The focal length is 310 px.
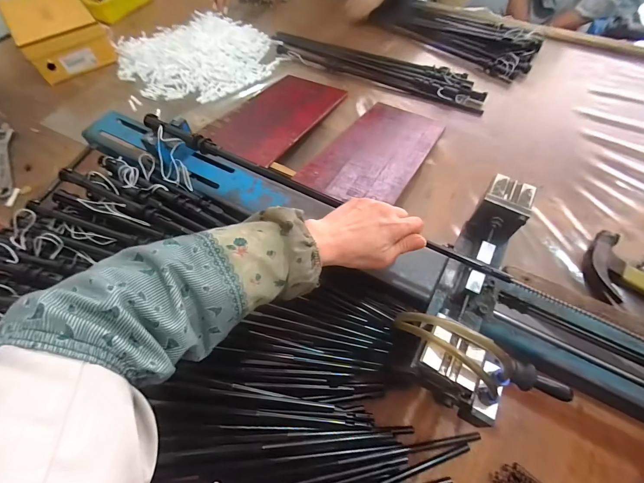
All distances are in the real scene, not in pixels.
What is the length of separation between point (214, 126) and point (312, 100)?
0.229 metres

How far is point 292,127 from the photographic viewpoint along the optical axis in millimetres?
647

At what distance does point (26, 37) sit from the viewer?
0.765 metres

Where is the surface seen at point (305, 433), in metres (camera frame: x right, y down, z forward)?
(-0.021, 0.237, 0.379)

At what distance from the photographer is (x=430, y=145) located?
0.610 metres

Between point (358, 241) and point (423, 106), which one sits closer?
point (358, 241)

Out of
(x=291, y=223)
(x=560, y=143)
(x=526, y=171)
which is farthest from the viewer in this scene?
(x=560, y=143)

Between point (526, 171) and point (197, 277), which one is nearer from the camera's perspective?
point (197, 277)

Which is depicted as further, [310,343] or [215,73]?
[215,73]

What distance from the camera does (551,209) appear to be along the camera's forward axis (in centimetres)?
59.0

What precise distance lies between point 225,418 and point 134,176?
14.87 inches

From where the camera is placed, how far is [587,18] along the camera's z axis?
1.158 m

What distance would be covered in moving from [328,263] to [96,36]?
981mm

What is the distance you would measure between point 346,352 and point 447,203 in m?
0.338

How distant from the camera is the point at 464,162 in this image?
63.6cm

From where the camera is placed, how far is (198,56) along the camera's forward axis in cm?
82.4

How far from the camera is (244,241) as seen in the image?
26.9cm

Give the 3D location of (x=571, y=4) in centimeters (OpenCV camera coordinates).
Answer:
(96.7, -91.8, 119.6)

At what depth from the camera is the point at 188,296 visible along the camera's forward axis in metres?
0.240

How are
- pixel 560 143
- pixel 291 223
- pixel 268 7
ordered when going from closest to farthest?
1. pixel 291 223
2. pixel 560 143
3. pixel 268 7

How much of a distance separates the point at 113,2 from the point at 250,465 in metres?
1.347

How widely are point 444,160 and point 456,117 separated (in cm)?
14.6

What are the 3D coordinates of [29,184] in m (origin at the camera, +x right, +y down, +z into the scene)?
(-0.603, -0.116, 0.632)
